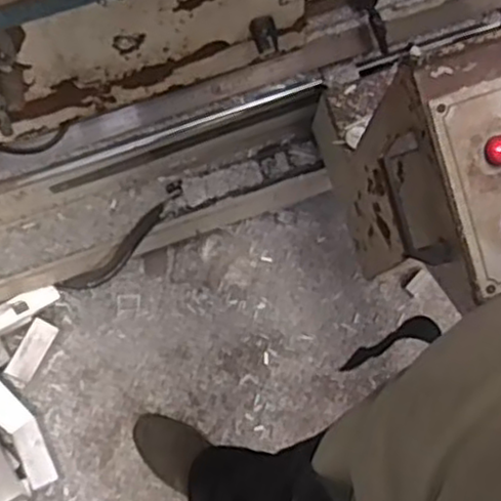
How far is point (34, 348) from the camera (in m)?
1.373
